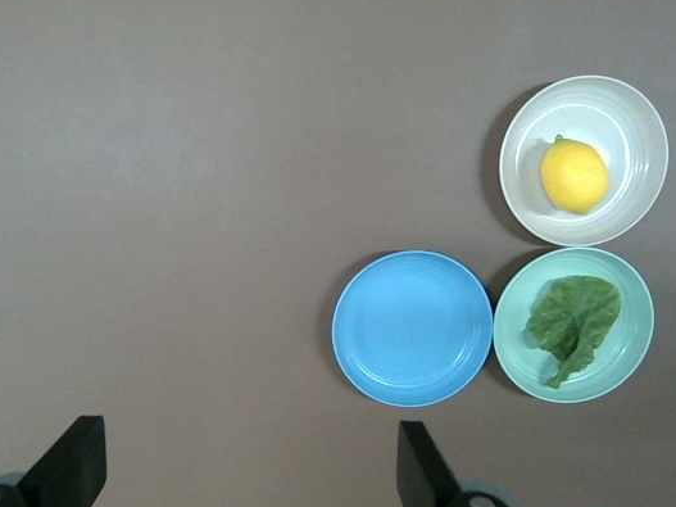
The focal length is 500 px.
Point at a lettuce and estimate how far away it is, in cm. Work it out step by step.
Pixel: (575, 315)
Edges: (534, 308), (598, 345)
Span in the image = √((598 − 534)² + (345 − 308)²) = 74 px
Actual span ≈ 9.1 cm
Distance from the camera = focal length × actual span / span in the image = 500 × 9.1 / 74 = 61.5 cm
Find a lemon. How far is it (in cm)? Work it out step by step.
Pixel: (575, 171)
Edges: (542, 165), (609, 187)
Span in the image = √((609 − 542)² + (187 − 165)²) = 71 px
Actual span ≈ 7.6 cm
Distance from the camera = focal length × actual span / span in the image = 500 × 7.6 / 71 = 53.5 cm
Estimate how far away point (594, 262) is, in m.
0.606
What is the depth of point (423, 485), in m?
0.119
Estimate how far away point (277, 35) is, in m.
0.586
